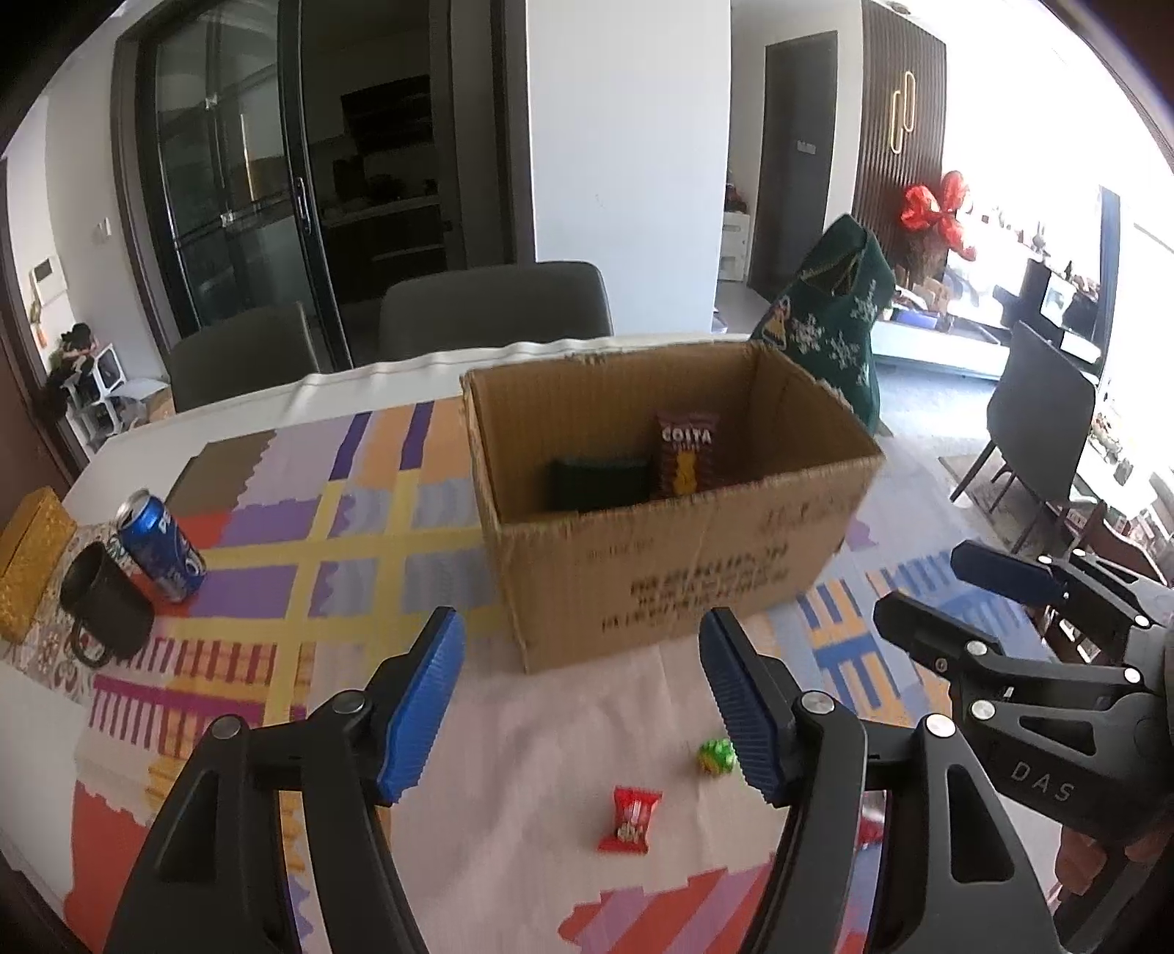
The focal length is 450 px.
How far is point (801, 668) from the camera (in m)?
0.282
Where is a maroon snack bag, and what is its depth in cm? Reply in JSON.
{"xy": [686, 458], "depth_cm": 34.0}
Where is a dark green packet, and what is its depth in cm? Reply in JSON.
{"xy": [599, 483], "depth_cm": 35.8}
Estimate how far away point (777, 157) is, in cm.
238.1
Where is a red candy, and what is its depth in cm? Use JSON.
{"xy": [630, 820], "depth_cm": 20.4}
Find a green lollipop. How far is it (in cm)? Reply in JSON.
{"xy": [717, 756], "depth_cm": 22.4}
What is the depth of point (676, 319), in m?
1.436
